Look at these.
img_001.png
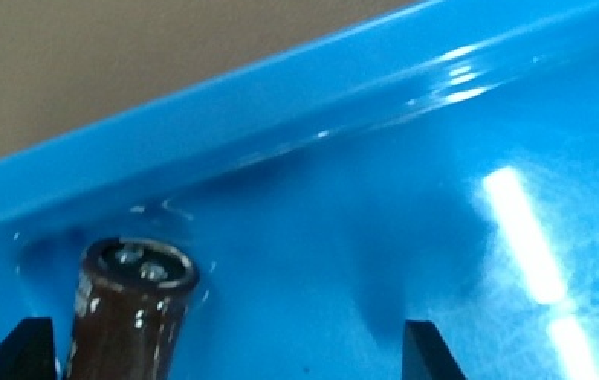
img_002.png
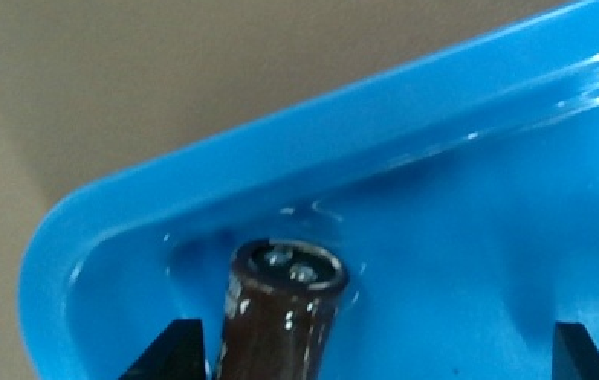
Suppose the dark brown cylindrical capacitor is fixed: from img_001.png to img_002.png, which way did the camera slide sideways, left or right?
left
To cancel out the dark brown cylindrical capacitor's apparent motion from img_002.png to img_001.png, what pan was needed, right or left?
left
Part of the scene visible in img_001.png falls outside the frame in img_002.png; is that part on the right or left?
right
